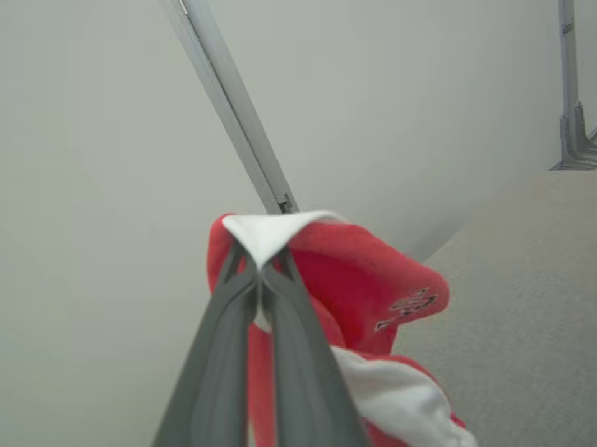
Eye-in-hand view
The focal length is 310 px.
> How far would I have to move to get from the spot at [525, 339] to the spot at [585, 132] in a straight line?
1: 82.9 centimetres
2: 165.0 centimetres
1
> Which is the far one, the spot at [479, 174] or the spot at [329, 22]?
1: the spot at [479, 174]
2: the spot at [329, 22]
1
> The spot at [88, 81] and the spot at [525, 339]: which is further from the camera?
1: the spot at [525, 339]
2: the spot at [88, 81]
2
> Let me know the depth of the spot at [286, 147].
1: 40.6 centimetres
2: 59.0 centimetres
3: 85.6 centimetres
2
> Could you check which is nearer to the camera, the spot at [499, 362] or the spot at [585, 132]?
1: the spot at [585, 132]
2: the spot at [499, 362]
2
> Can you estimate how far the spot at [479, 174] is from the spot at [329, 22]?
1: 26.9 centimetres
2: 52.7 centimetres
2
